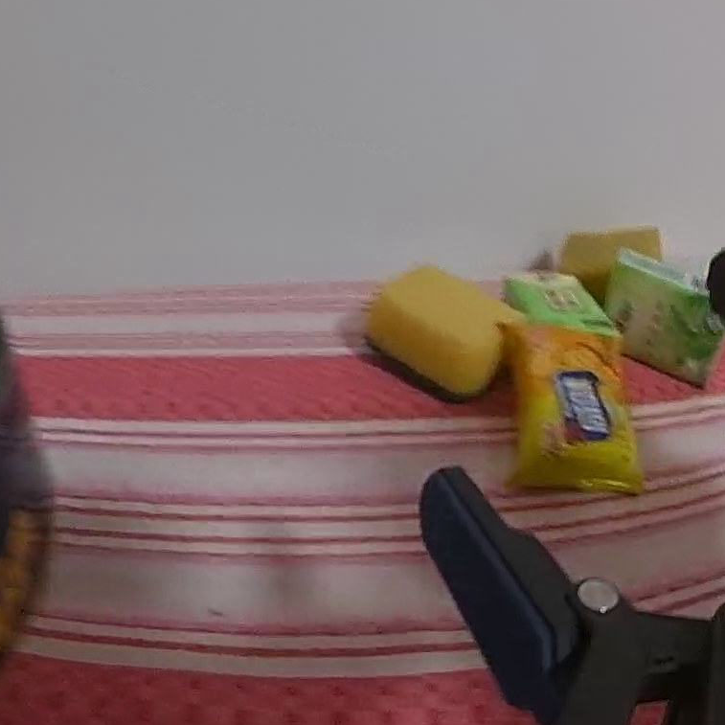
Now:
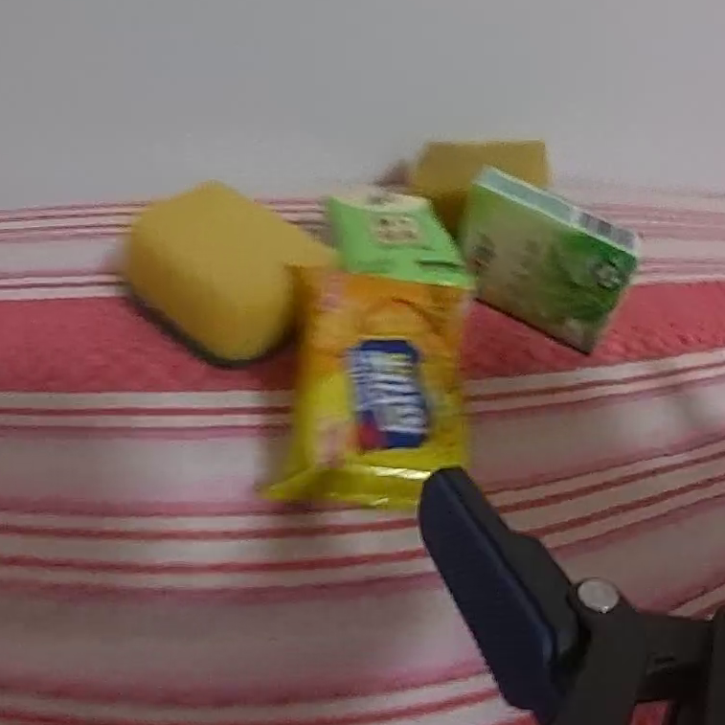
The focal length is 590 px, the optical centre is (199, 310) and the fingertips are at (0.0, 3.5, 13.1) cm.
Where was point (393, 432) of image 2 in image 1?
[591, 431]
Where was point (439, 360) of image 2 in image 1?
[611, 384]
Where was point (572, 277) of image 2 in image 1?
[689, 327]
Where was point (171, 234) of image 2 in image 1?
[405, 301]
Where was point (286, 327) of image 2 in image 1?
[498, 369]
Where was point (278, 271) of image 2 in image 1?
[490, 327]
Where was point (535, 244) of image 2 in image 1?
[662, 304]
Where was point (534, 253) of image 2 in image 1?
[662, 311]
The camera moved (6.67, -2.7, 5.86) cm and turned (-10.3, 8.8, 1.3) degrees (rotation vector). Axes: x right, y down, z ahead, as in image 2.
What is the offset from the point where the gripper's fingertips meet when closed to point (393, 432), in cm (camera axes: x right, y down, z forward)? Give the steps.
Match in image 1: (591, 431)
Lens distortion: too large to triangulate
Estimated depth: about 15.6 cm
Right of the camera: about 5.4 cm
Down from the camera: about 3.4 cm
From the fingertips = (right, down, depth) - fingertips = (5.4, 3.4, 15.6) - (0.0, 3.5, 13.1) = (5.4, -0.1, 2.5) cm
Between the fingers? no
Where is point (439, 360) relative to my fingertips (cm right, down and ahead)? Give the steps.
Match in image 1: (611, 384)
Lens distortion: too large to triangulate
Estimated depth: about 17.0 cm
Right of the camera: about 7.4 cm
Down from the camera: about 1.5 cm
From the fingertips = (right, down, depth) - fingertips = (7.4, 1.5, 17.0) - (0.0, 3.5, 13.1) = (7.4, -2.0, 3.9) cm
Between the fingers? no
